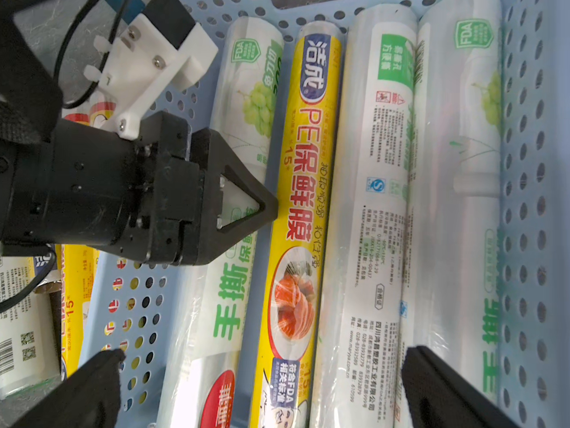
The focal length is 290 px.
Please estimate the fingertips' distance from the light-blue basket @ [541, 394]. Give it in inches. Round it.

Straight-line range from the fingertips to the light-blue basket @ [541, 394]: 5 in.

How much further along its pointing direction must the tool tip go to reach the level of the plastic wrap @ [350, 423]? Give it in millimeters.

Ignoring sideways offset, the plastic wrap @ [350, 423] is ahead of the fingertips along the tool axis by 34 mm.

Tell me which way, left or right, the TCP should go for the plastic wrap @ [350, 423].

Aligning the TCP with the plastic wrap @ [350, 423] requires a shift to the right.

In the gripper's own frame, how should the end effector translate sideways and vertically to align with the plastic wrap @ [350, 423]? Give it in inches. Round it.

In the gripper's own frame, pointing the fingers straight at the plastic wrap @ [350, 423] calls for a shift of 2 in right and 3 in down.

